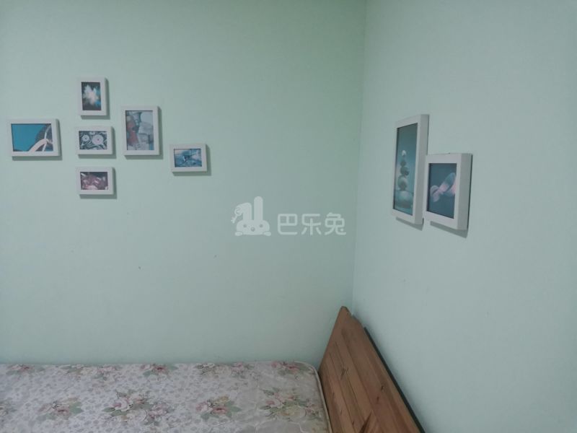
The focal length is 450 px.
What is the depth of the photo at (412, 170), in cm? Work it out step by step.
Edge pixels: (413, 116), (407, 222)
Actual span ≈ 31.6 cm
Apparent span = √((413 - 407)² + (222 - 116)²) = 106 px
Depth = focal length · actual span / apparent span = 450 · 31.6 / 106 = 134.2 cm
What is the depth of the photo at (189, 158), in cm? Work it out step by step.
Edge pixels: (171, 158), (207, 158)
Actual span ≈ 16.7 cm
Apparent span = 207 - 171 = 36 px
Depth = focal length · actual span / apparent span = 450 · 16.7 / 36 = 208.8 cm
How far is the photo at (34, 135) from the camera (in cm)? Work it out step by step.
Edge pixels: (10, 138), (59, 138)
Actual span ≈ 22.1 cm
Apparent span = 59 - 10 = 49 px
Depth = focal length · actual span / apparent span = 450 · 22.1 / 49 = 203.0 cm
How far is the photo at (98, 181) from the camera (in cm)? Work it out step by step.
Edge pixels: (77, 181), (114, 181)
Actual span ≈ 17.0 cm
Apparent span = 114 - 77 = 37 px
Depth = focal length · actual span / apparent span = 450 · 17.0 / 37 = 206.8 cm
